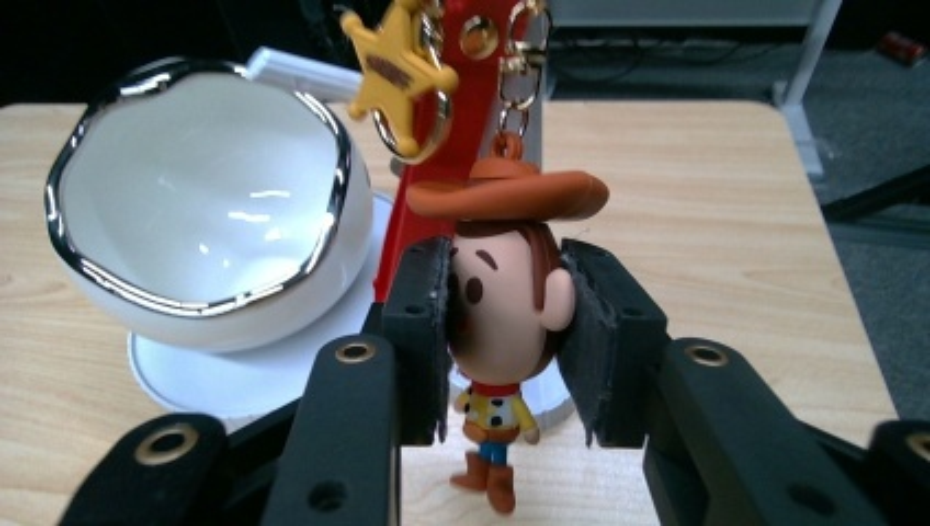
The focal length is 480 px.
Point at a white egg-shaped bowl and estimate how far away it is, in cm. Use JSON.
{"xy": [207, 189], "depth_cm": 25.7}
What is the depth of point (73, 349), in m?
0.274
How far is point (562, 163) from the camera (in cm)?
32.9
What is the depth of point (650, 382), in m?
0.073
